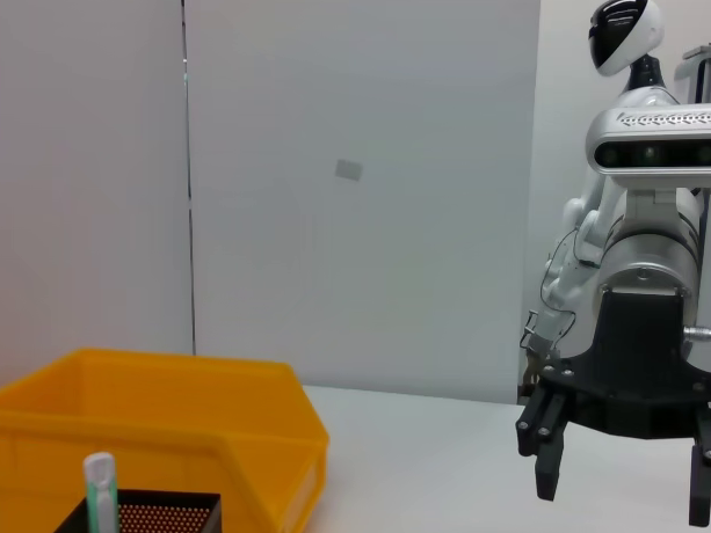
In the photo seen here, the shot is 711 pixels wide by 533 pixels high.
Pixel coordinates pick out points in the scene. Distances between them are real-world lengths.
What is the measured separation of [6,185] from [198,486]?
291mm

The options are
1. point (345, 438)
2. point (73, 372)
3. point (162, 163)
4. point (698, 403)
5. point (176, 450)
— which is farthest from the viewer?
point (162, 163)

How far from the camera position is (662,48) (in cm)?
235.4

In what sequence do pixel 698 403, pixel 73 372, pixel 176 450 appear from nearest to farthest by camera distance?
pixel 698 403 → pixel 176 450 → pixel 73 372

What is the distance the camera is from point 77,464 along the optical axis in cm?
44.9

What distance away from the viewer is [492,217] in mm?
785

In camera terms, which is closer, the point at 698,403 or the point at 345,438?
the point at 698,403

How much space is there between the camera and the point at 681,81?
6.459 ft

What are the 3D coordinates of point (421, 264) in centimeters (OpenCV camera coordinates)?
(7.5, -0.2, 80.7)

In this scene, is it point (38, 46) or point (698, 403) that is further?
point (38, 46)

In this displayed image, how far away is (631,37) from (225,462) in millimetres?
1862

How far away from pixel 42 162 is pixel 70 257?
90 millimetres

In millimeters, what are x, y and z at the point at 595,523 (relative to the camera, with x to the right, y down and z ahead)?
(186, 200, 555)

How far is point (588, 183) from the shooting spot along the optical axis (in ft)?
7.008

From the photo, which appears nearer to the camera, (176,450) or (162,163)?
(176,450)

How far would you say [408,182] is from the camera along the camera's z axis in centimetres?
79.2

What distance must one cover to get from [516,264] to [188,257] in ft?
1.267

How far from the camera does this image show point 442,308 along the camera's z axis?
0.812 m

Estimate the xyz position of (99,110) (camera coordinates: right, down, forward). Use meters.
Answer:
(-0.240, -0.146, 0.664)

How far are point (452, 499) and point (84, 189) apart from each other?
426mm

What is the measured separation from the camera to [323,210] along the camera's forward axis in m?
0.815

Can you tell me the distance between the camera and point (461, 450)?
0.677m

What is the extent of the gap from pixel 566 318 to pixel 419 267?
1.226 meters
